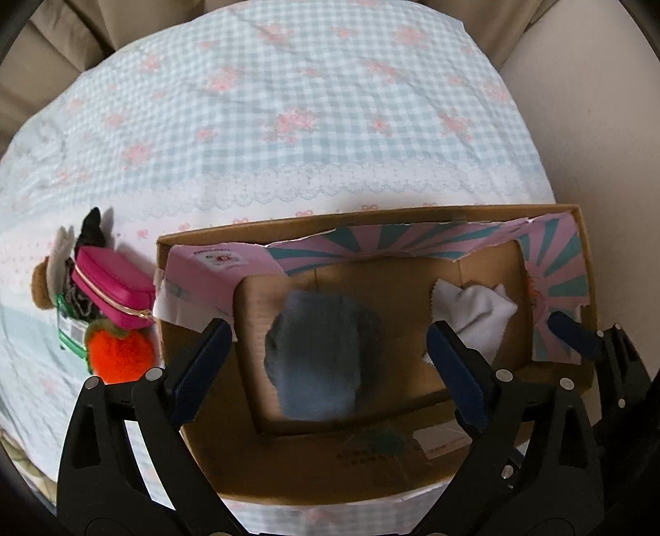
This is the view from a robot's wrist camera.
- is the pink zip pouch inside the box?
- No, it's outside, to the left.
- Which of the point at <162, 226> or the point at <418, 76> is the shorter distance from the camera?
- The point at <162, 226>.
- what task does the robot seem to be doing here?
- It seems to be moving soft items into or out of an open cardboard box.
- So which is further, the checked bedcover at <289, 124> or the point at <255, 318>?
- The checked bedcover at <289, 124>.
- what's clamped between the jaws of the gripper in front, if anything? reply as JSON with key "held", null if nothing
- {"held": null}
